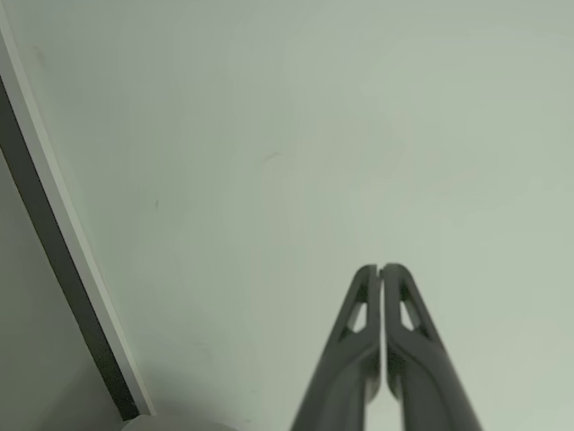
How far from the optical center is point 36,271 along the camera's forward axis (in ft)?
2.275

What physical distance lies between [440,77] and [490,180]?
0.155 metres

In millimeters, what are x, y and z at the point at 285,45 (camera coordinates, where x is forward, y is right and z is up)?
(510, 0, 201)

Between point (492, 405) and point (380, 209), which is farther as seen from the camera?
point (492, 405)

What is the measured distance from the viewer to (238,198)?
0.615m

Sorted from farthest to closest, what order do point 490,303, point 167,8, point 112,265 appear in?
point 112,265 → point 490,303 → point 167,8

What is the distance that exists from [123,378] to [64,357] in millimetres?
126

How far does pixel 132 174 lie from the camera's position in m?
0.631

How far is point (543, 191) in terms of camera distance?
51.9 cm

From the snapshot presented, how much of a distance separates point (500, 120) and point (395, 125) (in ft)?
0.442

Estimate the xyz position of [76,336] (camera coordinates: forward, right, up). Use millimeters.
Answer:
(770, -357, -210)

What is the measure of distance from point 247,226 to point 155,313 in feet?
0.824

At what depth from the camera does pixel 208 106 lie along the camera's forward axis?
56.3 cm

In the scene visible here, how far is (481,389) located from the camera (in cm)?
69.5

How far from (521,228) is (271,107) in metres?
0.387

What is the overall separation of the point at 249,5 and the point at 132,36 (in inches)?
5.84

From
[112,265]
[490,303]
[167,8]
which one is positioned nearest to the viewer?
[167,8]

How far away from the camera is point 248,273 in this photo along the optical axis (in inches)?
26.48

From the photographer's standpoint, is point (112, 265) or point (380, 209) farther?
point (112, 265)

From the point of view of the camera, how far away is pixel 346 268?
2.081 feet

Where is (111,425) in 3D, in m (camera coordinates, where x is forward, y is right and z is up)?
(0.844, -0.339, -0.410)

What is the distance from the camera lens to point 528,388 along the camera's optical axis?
67.4 cm
